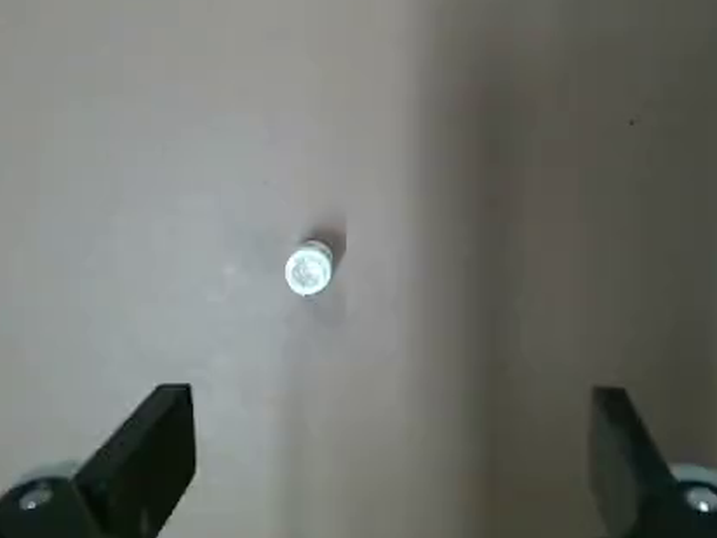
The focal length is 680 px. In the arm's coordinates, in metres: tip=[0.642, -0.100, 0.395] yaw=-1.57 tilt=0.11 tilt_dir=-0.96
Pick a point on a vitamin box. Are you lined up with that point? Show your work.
Vitamin box: at (308, 272)
Where the gripper would land: (386, 208)
Error right in the image: about -0.058 m
Error up in the image: about -0.041 m
Image right, in the arm's axes = (cos(yaw), sin(yaw)) = (cos(-1.57), sin(-1.57)) = (0.001, -1.000)
Image up, in the arm's axes = (-sin(yaw), cos(yaw)) = (1.000, 0.001)
Move = error right * image right + error up * image up = -0.058 * (0.001, -1.000) + (-0.041) * (1.000, 0.001) = (-0.041, 0.058) m
Goal = tip + move = (0.642, -0.100) + (-0.041, 0.058) = (0.601, -0.042) m
Distance to move = sqrt((-0.041)^2 + 0.058^2) = 0.071 m
Lined up (within 0.02 m)? 0.071 >= 0.02, so no
